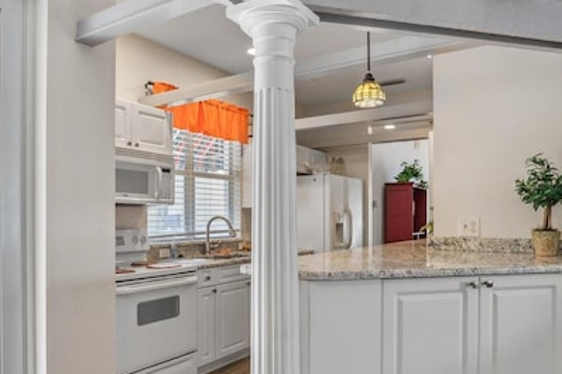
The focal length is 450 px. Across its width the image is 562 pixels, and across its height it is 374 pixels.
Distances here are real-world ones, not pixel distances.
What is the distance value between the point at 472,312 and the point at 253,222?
104 cm

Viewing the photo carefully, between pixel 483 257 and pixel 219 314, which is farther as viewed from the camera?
pixel 219 314

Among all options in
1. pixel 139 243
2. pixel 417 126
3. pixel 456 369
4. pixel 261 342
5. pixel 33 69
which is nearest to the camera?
pixel 261 342

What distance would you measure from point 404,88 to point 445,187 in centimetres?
280

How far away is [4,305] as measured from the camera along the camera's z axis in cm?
210

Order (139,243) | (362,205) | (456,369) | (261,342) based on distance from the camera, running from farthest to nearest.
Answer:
(362,205) > (139,243) > (456,369) > (261,342)

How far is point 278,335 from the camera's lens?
5.11ft

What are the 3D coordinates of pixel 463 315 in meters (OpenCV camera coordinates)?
(0.79, 0.55, 1.87)

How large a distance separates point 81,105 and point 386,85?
3.77 meters

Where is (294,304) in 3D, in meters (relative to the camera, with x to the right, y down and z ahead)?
(0.05, 0.43, 1.59)

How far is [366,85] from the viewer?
120 inches

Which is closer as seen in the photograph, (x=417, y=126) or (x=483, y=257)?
(x=483, y=257)

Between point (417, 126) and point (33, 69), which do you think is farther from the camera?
point (417, 126)

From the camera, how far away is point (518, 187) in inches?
97.1

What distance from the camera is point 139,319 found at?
117 inches

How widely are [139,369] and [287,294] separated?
1.87 metres

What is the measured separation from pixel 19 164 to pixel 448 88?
2.49m

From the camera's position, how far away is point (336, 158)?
6337mm

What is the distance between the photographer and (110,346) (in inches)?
97.3

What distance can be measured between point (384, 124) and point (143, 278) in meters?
3.12

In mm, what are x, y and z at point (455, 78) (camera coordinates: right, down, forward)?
(1105, -679, 2903)

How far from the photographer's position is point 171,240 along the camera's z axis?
165 inches

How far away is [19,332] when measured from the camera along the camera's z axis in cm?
214
